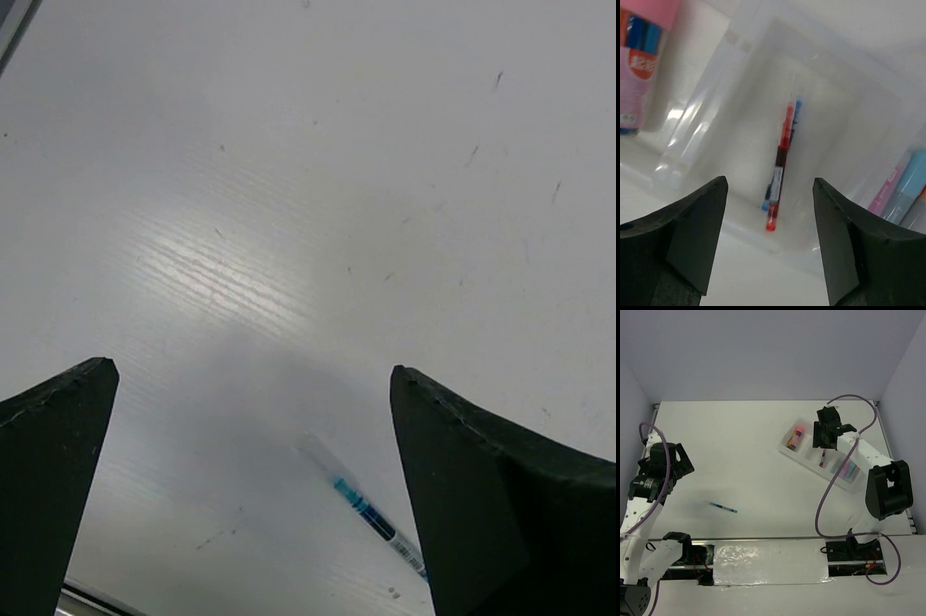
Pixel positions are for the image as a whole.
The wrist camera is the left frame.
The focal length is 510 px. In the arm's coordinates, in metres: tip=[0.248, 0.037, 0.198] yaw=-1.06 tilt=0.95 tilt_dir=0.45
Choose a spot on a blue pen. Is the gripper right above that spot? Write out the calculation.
Blue pen: at (368, 513)
Where the gripper would land: (239, 359)
Error right in the image ≈ 0.085 m
Error up in the image ≈ -0.100 m
Image right, in the arm's axes = (cos(yaw), sin(yaw)) = (cos(-1.06), sin(-1.06)) = (0.489, -0.872)
Image up, in the arm's axes = (-sin(yaw), cos(yaw)) = (0.872, 0.489)
Move = error right · image right + error up · image up = 0.085 · (0.489, -0.872) + (-0.100) · (0.872, 0.489) = (-0.046, -0.123) m
Target = tip + move = (0.248, 0.037) + (-0.046, -0.123) = (0.202, -0.086) m
Distance to move = √((-0.046)² + (-0.123)²) = 0.131 m
Lined up (within 0.02 m)? 0.131 ≥ 0.02, so no
